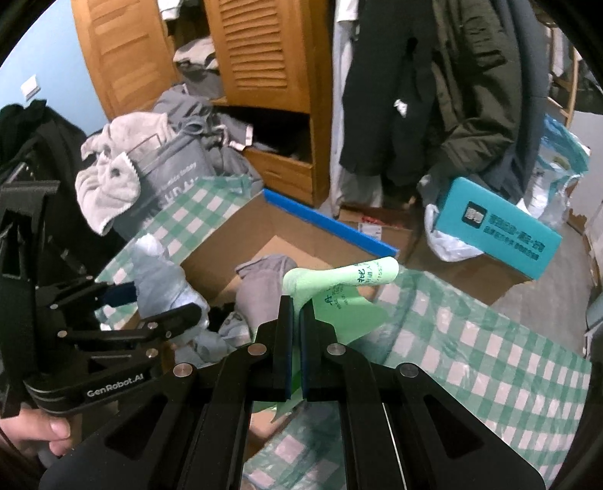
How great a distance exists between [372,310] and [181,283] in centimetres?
14.2

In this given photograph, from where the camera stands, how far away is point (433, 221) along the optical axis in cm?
49.4

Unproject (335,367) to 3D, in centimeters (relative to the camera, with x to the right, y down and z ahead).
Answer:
(1.2, 4.2, 7.3)

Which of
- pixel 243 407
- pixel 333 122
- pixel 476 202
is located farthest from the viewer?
pixel 333 122

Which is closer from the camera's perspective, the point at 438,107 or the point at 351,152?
the point at 438,107

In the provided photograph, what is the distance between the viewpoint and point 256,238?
0.405 metres

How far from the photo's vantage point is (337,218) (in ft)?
2.864

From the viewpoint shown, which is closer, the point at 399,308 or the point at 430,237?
the point at 399,308

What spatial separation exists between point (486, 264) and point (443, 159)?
0.931 feet

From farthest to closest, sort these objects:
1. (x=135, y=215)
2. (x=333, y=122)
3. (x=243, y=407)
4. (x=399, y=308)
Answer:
1. (x=333, y=122)
2. (x=135, y=215)
3. (x=399, y=308)
4. (x=243, y=407)

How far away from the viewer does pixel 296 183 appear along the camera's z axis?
3.004 feet

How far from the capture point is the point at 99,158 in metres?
0.446

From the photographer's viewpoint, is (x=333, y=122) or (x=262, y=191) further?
(x=333, y=122)

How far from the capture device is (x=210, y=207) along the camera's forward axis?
513mm

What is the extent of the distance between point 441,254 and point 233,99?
871mm

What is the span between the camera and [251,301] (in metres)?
0.303

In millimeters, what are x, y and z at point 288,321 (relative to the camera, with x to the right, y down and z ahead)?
(-6, 34, 101)

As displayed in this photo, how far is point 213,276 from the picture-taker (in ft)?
1.154

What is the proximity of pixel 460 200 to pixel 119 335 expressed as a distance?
0.570m

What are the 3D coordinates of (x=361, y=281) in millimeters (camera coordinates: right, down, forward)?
(33, 20, 125)

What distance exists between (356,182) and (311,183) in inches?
7.13

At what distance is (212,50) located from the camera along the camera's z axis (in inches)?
26.47

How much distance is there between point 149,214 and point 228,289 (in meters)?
0.345
